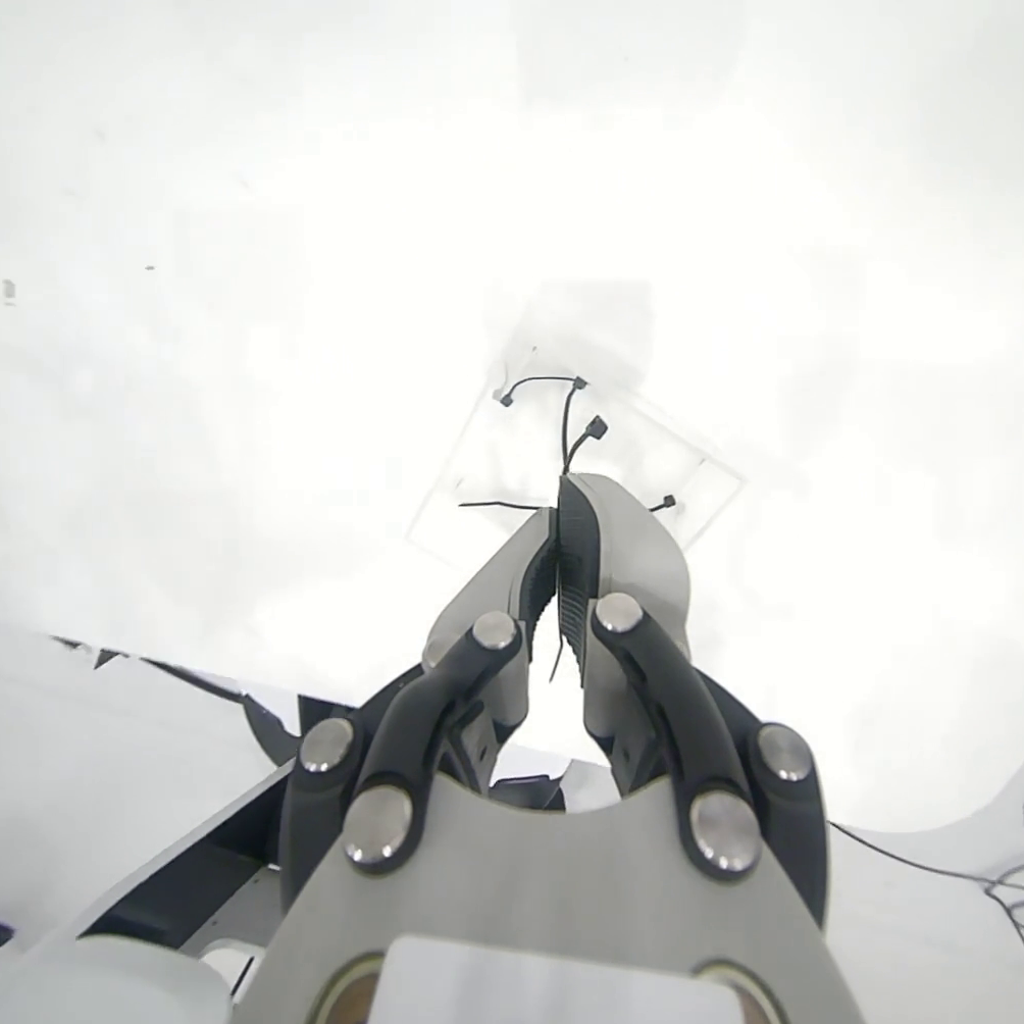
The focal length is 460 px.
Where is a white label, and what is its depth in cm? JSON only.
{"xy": [455, 1008], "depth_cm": 4.6}
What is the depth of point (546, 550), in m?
0.109
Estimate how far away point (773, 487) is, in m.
0.199
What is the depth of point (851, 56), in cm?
14.1
